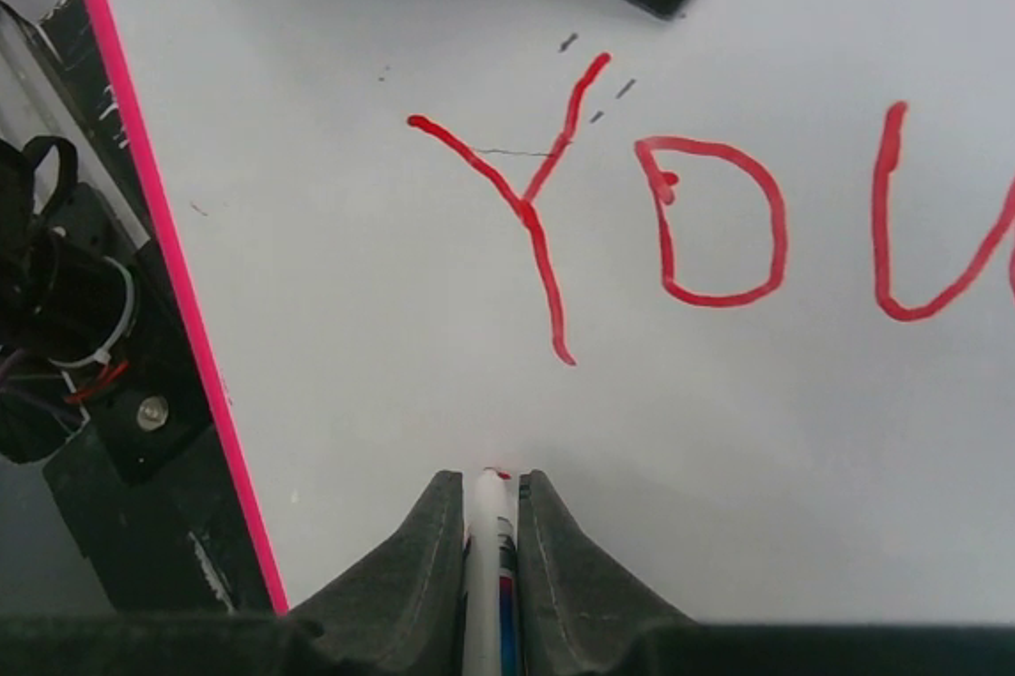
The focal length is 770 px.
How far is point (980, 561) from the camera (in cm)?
16.1
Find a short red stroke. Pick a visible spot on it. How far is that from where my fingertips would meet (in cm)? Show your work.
Where the fingertips would meet: pixel (460, 481), depth ~ 14.9 cm
Short red stroke: pixel (658, 144), depth ~ 14.6 cm
Forward = object depth - fingertip depth = 14.6 - 14.9 = -0.3 cm
Right of the fingertips ~ 3.8 cm
Down from the fingertips ~ -6.5 cm
Distance = sqrt(forward**2 + right**2 + down**2) = sqrt((-0.3)**2 + 3.8**2 + (-6.5)**2) = 7.5 cm
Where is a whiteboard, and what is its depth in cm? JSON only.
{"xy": [835, 452], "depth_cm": 16.2}
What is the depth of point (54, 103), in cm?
50.8
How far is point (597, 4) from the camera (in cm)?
13.8
